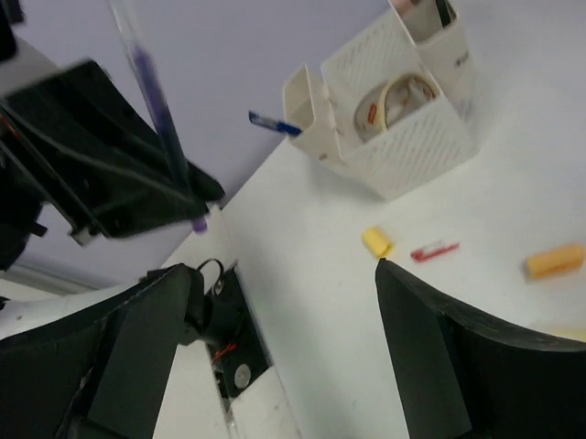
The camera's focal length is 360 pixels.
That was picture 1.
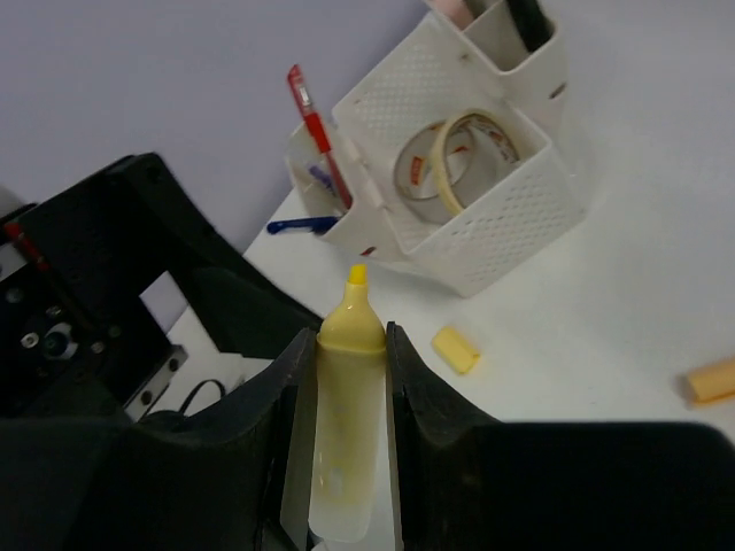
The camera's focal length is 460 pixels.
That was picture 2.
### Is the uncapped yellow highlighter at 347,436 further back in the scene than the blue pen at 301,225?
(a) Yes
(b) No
b

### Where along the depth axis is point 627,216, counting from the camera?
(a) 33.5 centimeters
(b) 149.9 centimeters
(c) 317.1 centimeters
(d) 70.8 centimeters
a

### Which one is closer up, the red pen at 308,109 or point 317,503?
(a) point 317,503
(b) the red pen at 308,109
a

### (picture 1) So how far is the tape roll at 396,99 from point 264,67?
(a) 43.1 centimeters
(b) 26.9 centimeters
b

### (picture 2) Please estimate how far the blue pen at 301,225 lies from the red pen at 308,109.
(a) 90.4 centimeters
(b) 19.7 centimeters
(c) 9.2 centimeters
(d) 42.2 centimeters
c

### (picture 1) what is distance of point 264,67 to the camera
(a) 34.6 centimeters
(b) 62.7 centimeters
b

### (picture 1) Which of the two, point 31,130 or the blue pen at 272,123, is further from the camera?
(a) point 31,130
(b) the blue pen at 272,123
b

